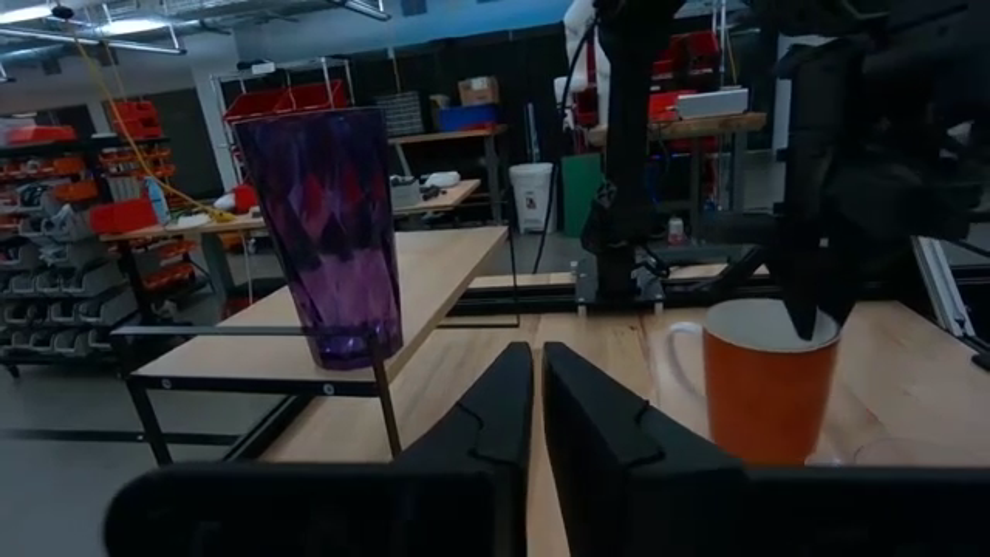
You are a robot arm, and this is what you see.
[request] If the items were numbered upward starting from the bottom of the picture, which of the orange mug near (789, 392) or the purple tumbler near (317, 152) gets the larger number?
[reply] the purple tumbler
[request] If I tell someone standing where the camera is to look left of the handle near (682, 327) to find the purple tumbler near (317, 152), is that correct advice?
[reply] yes
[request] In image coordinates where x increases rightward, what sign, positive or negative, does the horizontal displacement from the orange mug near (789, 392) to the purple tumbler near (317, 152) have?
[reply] negative
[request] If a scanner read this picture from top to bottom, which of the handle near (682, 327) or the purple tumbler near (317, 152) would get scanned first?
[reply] the purple tumbler
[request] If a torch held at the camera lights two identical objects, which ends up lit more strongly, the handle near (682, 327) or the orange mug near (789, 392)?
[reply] the orange mug
